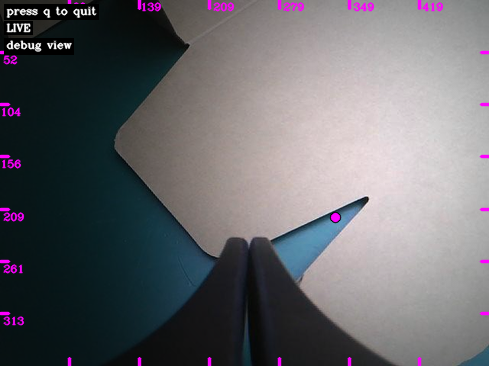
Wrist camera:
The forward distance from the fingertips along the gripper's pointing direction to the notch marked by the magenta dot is 10.8 cm.
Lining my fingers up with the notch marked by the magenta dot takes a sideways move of 5.6 cm to the right.
